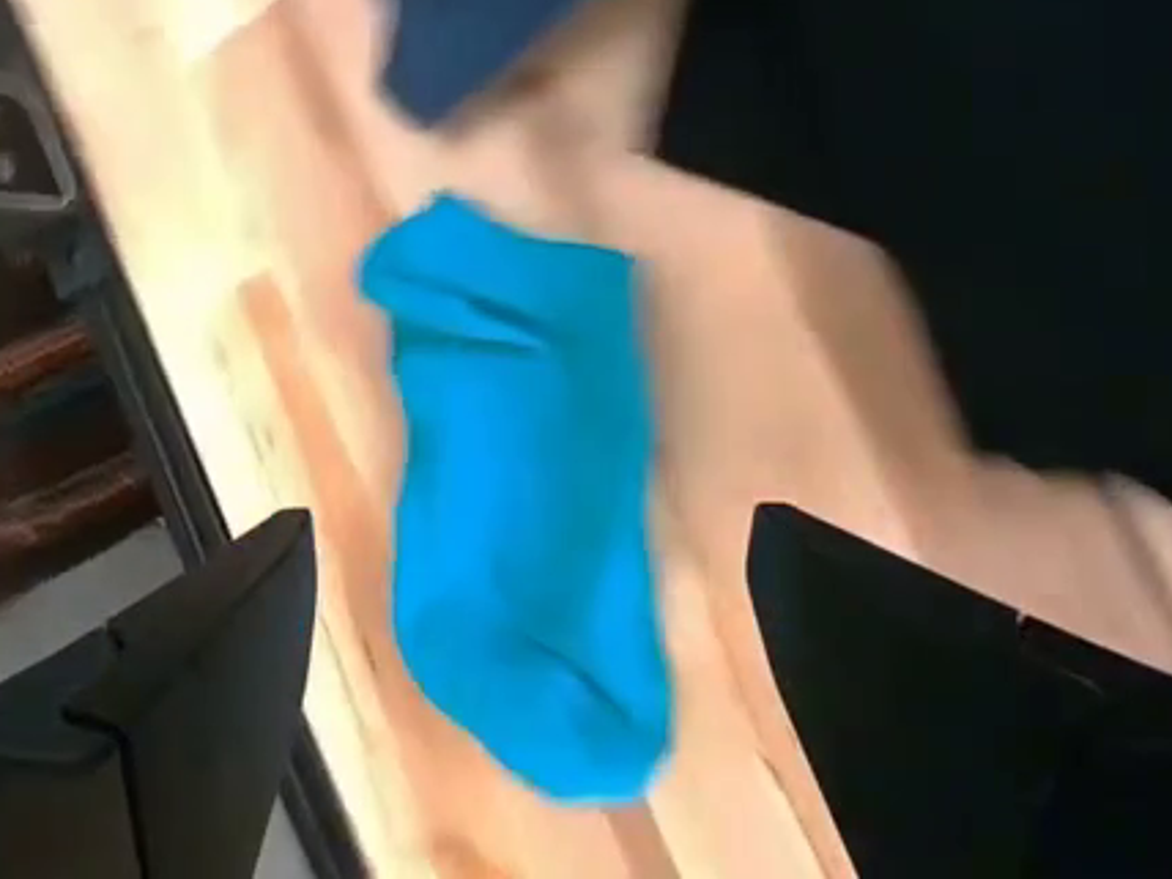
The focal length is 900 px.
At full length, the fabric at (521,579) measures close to 5.8 inches.
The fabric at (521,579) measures 2.7 inches across.
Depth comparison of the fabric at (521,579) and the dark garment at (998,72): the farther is the fabric.
